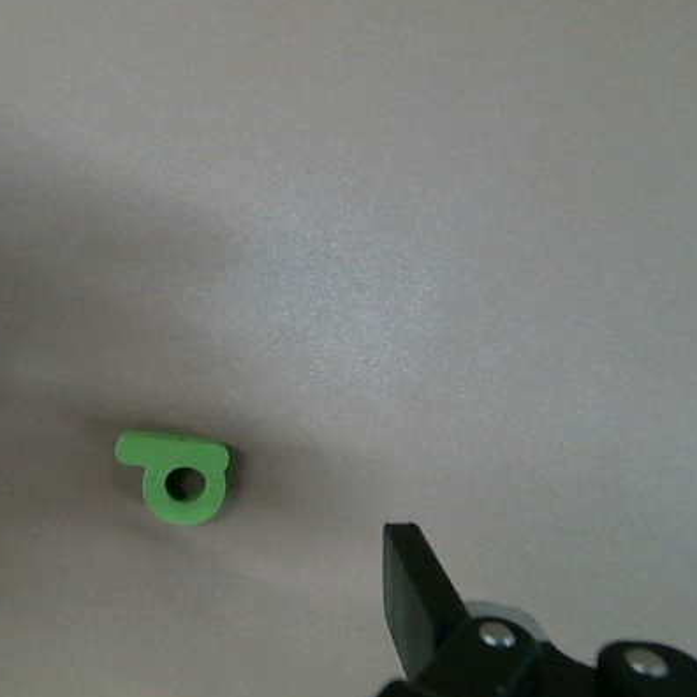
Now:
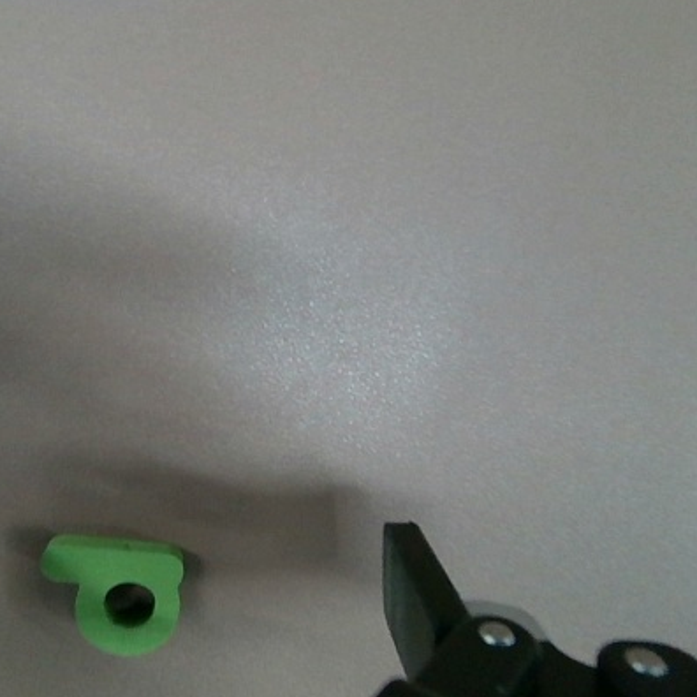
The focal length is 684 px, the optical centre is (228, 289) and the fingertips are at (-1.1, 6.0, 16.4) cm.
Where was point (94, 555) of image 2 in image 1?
[157, 444]
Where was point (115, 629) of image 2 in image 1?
[173, 503]
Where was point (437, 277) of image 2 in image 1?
[425, 260]
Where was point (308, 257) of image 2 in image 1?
[307, 242]
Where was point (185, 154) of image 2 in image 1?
[189, 145]
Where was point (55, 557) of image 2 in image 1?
[126, 445]
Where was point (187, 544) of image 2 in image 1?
[230, 440]
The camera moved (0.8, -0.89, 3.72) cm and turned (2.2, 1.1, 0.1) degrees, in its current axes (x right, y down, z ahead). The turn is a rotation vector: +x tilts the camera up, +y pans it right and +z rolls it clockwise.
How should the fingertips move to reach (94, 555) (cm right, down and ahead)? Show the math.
Same point in image 1: (157, 444)
Lens distortion: small
With the camera's turn undone = (157, 444) rotated by (-2.2, -1.1, -0.1) degrees = (143, 472)
Shift in y = 472 - 555 = -83 px
Pixels from centre = 472 - 289 = 183 px
Depth = (focal length × move down - pixels from centre × move ahead) / shift = (684 × (-0.89) - 183 × 3.72) / (-83) = (-608.76 - 680.76) / (-83) = -1289.52 / (-83) = 15.5 cm
Right of the camera = (x - centre x) × depth / focal length = (94 - 228) × 15.5 / 684 = -3.0 cm
Down from the camera = (y - centre y) × depth / focal length = (555 - 289) × 15.5 / 684 = 6.0 cm
Offset = (right, down, depth) - fingertips = (-3.0, 6.0, 15.5) - (-1.1, 6.0, 16.4) = (-1.9, 0.0, -0.9) cm
Between the fingers? maybe
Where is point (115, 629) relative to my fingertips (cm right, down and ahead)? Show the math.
Same point in image 1: (173, 503)
Lens distortion: small
With the camera's turn undone = (173, 503) rotated by (-2.2, -1.1, -0.1) degrees = (159, 533)
Shift in y = 533 - 629 = -96 px
Pixels from centre = 533 - 289 = 244 px
Depth = (focal length × move down - pixels from centre × move ahead) / shift = (684 × (-0.89) - 244 × 3.72) / (-96) = (-608.76 - 907.68) / (-96) = -1516.44 / (-96) = 15.8 cm
Right of the camera = (x - centre x) × depth / focal length = (115 - 228) × 15.8 / 684 = -2.6 cm
Down from the camera = (y - centre y) × depth / focal length = (629 - 289) × 15.8 / 684 = 7.9 cm
Offset = (right, down, depth) - fingertips = (-2.6, 7.9, 15.8) - (-1.1, 6.0, 16.4) = (-1.5, 1.9, -0.6) cm
Between the fingers? no
